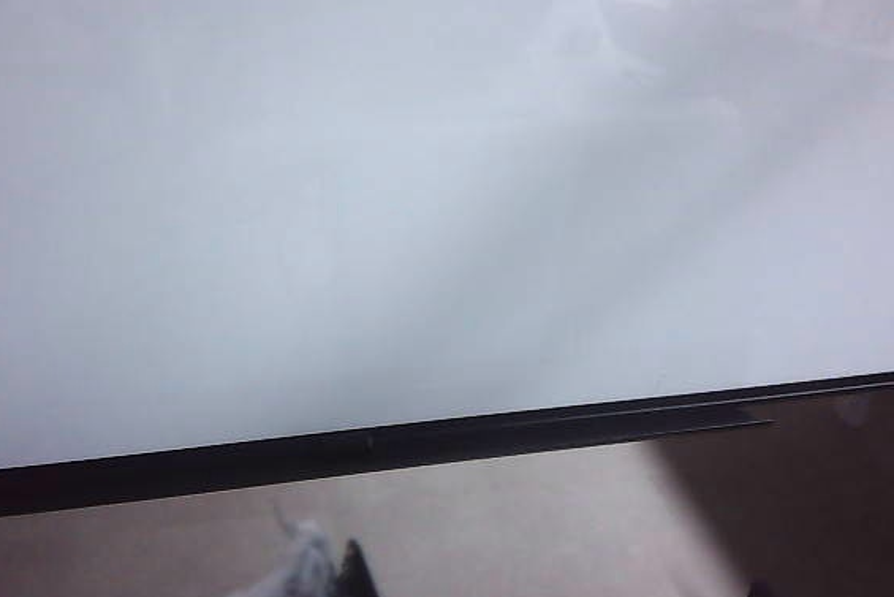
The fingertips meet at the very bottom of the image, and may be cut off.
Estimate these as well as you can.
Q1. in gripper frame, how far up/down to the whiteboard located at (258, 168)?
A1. Move 53 millimetres down.

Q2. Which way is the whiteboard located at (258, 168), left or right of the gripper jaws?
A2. Confirmed: left.

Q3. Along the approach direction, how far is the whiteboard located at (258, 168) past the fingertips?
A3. Roughly 295 millimetres.

